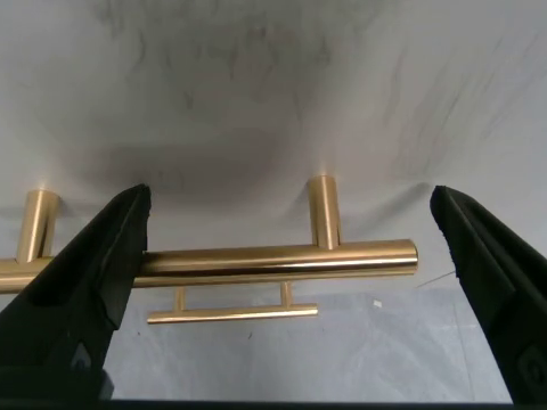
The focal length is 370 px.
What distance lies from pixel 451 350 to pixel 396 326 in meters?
0.080

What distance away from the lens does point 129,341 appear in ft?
1.652

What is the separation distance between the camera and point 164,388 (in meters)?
0.486

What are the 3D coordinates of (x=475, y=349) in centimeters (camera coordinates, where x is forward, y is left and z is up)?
(51.7, -27.9, -19.9)

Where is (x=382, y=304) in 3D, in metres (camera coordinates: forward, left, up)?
(0.534, -0.155, -0.143)

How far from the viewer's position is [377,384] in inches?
19.44

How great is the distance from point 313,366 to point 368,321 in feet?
0.321

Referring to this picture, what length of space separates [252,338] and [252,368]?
0.124 feet

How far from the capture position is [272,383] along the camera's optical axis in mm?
493

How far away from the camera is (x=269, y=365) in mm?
501

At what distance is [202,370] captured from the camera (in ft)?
1.626

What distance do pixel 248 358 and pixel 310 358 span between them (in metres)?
0.083

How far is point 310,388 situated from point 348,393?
49 mm

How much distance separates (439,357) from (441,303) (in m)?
0.073

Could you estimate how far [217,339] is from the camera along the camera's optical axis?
0.510m

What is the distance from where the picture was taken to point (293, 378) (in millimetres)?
495

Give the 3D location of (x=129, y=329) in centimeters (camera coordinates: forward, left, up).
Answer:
(50.8, 19.9, -17.2)

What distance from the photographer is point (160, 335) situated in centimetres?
50.9
